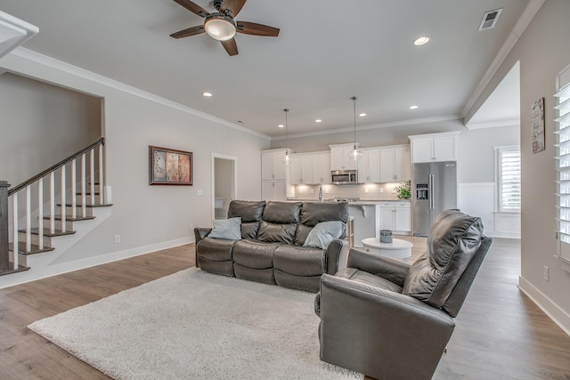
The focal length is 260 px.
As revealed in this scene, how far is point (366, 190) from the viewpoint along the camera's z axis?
716 cm

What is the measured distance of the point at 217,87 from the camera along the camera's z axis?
4.38 m

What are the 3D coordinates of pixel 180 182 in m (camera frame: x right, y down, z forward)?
(-2.09, -0.14, 5.21)

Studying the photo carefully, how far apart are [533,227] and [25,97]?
6.95m

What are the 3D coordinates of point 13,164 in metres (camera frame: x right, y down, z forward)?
(-4.12, -0.39, 3.98)

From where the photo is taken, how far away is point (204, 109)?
5.58m

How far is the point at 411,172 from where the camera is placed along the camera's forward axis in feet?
20.4

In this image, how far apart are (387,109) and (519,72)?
108 inches

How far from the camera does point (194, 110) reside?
556 cm

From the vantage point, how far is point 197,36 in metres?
2.92

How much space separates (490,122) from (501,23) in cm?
381

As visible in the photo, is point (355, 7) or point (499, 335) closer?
point (499, 335)

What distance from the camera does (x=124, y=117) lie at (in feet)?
14.1

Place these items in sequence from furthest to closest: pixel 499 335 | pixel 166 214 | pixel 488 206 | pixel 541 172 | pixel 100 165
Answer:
1. pixel 488 206
2. pixel 166 214
3. pixel 100 165
4. pixel 541 172
5. pixel 499 335

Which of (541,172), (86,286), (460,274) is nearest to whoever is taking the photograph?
(460,274)

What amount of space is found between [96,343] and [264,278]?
5.24 ft

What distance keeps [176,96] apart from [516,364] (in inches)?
214

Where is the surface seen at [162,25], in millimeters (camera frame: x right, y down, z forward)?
(-1282, -1725, 2740)

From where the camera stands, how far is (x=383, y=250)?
3.24 meters

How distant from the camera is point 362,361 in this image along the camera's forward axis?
4.96ft

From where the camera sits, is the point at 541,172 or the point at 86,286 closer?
the point at 541,172

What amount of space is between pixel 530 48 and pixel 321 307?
3.22 m

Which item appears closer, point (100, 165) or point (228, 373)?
point (228, 373)
